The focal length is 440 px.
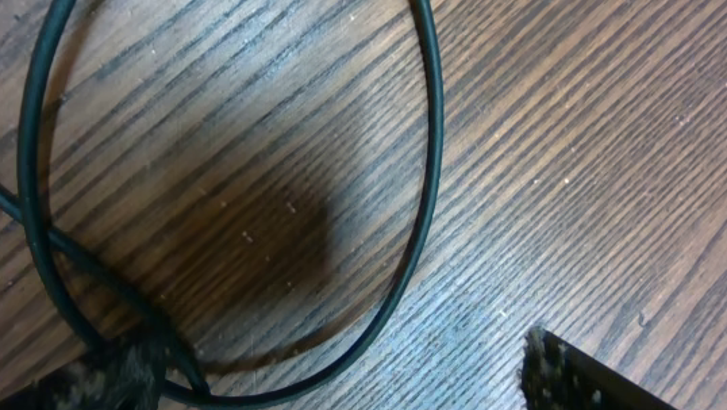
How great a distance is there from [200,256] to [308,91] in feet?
0.157

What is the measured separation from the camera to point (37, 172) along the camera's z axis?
0.094 meters

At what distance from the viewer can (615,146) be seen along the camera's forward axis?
131mm

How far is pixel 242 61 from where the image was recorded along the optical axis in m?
0.101

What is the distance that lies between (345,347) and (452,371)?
0.033 meters

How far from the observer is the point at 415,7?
0.358 ft

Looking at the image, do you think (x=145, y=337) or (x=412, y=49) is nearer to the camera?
(x=145, y=337)

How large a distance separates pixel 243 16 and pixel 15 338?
3.57 inches

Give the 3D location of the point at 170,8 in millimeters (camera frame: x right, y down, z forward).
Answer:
(-43, -44, 95)

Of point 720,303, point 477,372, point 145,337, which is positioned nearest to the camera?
point 145,337

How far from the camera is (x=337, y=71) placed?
0.107 metres

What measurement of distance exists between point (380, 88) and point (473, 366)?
84mm

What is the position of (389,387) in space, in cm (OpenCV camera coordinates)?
(0.7, 5.1, 12.4)

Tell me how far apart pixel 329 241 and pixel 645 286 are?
0.104m

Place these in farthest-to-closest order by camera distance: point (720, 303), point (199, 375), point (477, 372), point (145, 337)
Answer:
point (720, 303) → point (477, 372) → point (199, 375) → point (145, 337)

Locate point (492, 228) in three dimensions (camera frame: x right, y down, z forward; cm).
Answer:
(3.6, 0.6, 12.4)

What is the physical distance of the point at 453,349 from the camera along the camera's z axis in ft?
0.419

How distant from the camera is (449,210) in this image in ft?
0.394

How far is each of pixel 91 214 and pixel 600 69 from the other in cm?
13.9

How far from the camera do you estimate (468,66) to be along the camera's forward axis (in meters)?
0.115

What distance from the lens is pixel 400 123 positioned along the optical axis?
11.3cm

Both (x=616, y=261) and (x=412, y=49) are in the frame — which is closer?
(x=412, y=49)

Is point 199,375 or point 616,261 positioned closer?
point 199,375
